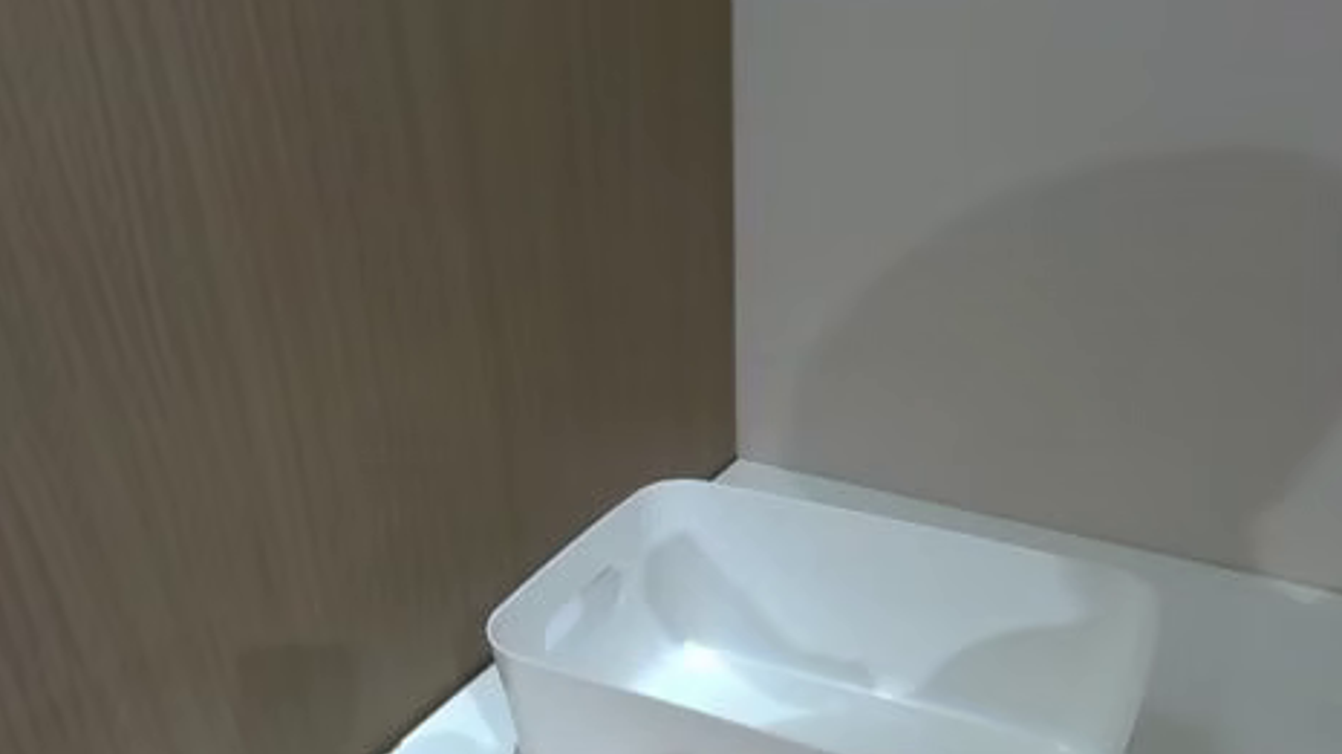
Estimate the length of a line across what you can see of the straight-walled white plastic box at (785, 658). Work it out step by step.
Real size ≈ 32.2 cm
Edges: (504, 682), (1157, 627)
Size in pixels = sqrt((1157 - 504)^2 + (682 - 627)^2) = 655 px
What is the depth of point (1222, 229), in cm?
70.1
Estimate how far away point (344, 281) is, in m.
0.544
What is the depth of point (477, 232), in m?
0.615
